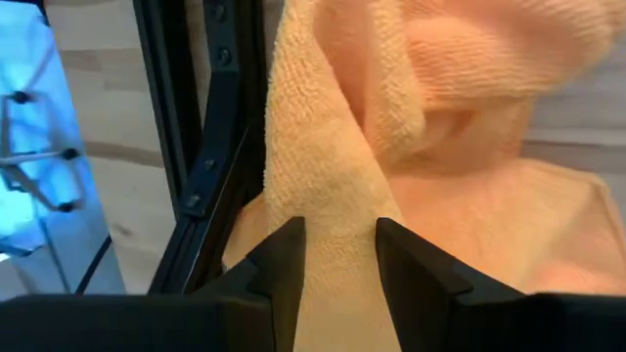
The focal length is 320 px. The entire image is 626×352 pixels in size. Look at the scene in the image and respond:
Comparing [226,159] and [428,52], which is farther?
[226,159]

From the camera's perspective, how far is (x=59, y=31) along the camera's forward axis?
0.27 m

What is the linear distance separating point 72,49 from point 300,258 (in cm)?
29.7

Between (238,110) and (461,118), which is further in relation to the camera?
(238,110)

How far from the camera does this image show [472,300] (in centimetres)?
5.5

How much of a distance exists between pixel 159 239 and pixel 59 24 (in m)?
0.20

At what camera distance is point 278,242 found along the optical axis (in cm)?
8.2

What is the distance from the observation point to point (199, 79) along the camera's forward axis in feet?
0.73

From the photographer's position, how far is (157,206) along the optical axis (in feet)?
0.97

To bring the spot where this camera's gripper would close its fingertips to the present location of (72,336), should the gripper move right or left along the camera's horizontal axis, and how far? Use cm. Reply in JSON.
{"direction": "left", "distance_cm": 3.7}

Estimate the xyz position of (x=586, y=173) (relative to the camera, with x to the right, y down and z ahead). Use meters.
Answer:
(0.127, -0.003, 0.146)

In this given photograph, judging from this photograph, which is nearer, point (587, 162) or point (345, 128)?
point (345, 128)

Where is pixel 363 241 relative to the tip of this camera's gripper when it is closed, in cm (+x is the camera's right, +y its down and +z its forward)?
(0.8, 0.4, 0.8)

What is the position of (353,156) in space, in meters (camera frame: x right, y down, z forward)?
(0.013, -0.008, 0.112)

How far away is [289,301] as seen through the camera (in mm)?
73

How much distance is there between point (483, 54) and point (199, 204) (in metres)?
0.15

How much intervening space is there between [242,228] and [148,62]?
131 millimetres

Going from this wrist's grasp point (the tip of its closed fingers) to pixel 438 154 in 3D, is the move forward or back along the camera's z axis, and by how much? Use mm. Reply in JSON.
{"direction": "forward", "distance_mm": 48}

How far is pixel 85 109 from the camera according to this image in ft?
0.95

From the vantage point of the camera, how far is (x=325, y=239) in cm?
11.8

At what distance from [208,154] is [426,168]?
0.12 meters

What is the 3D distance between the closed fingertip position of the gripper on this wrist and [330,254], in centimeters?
1.4

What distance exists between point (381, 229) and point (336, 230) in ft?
0.08

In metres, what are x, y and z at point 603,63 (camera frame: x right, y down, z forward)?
(0.120, -0.049, 0.131)

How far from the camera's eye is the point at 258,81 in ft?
0.61

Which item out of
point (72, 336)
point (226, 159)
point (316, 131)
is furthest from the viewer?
point (226, 159)

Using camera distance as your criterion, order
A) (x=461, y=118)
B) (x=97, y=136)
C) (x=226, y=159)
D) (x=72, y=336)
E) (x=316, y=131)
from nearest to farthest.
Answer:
(x=72, y=336) < (x=316, y=131) < (x=461, y=118) < (x=226, y=159) < (x=97, y=136)
